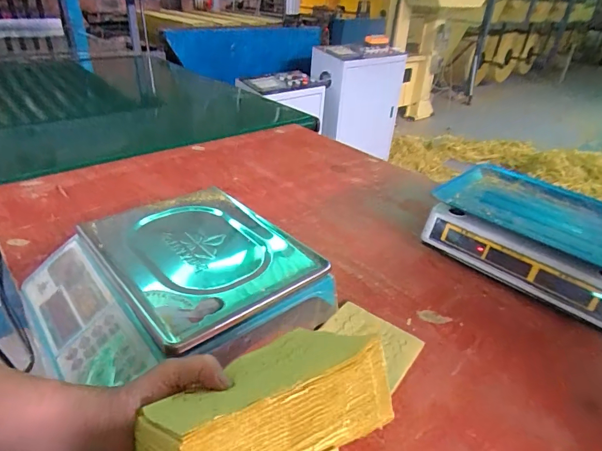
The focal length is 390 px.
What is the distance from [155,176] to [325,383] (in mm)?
770

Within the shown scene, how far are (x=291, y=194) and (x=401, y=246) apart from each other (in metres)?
0.284

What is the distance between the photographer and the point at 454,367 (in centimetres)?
51.1

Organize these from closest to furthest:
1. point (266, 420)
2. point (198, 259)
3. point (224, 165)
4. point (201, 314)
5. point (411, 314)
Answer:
point (266, 420) → point (201, 314) → point (198, 259) → point (411, 314) → point (224, 165)

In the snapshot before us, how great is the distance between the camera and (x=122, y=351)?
424 millimetres

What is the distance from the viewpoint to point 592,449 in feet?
1.376

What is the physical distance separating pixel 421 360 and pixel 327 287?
155 millimetres

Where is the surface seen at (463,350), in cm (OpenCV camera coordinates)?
(22.1, 17.0, 53.7)

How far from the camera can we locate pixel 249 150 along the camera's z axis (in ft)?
3.696

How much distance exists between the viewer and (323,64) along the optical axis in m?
2.542

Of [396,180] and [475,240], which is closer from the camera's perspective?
[475,240]

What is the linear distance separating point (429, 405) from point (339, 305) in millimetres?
188

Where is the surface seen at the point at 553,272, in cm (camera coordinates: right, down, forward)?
(38.3, 7.2, 59.9)

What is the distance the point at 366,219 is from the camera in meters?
0.855

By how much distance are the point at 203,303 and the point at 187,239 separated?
0.460ft

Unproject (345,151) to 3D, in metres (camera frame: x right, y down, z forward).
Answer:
(0.131, -0.219, 1.160)

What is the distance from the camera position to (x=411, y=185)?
39.53 inches

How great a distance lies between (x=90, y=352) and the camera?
1.422ft

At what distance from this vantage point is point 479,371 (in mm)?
507

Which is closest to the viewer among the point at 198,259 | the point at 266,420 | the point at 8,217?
the point at 266,420

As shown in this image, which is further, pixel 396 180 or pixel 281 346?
pixel 396 180

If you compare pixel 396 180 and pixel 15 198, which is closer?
pixel 15 198

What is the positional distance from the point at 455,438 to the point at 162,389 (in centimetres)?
31.6
